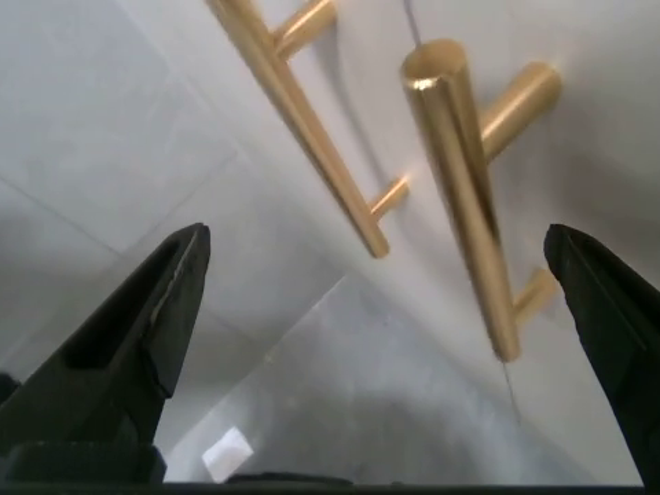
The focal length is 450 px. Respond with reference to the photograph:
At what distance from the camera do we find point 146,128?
0.554 metres

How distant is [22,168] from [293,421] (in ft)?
2.017

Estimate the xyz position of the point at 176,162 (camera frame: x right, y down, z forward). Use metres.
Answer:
(-0.201, -0.111, 0.597)

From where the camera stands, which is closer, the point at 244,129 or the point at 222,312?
the point at 244,129

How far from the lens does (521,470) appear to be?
0.630 meters

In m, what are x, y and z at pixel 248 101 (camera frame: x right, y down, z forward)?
(-0.077, -0.140, 0.430)

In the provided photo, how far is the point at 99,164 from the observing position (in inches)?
21.49

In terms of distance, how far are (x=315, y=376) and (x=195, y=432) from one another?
30.9cm

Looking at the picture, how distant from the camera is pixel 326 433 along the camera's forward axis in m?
0.817

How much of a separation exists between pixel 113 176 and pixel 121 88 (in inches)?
4.27

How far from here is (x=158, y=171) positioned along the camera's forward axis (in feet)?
1.935

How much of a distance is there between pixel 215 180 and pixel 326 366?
1.389 feet

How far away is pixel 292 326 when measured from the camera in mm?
911

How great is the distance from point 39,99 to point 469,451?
0.727 meters

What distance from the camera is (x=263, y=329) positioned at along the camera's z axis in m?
0.866

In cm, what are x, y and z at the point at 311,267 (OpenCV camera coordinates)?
(-3.4, 3.8, 84.9)

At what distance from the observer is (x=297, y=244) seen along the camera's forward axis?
79.8cm

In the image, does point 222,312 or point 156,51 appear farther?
point 222,312

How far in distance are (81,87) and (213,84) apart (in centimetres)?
14.7

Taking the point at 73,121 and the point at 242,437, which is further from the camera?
the point at 242,437

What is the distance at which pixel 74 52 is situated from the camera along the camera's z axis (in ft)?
1.554
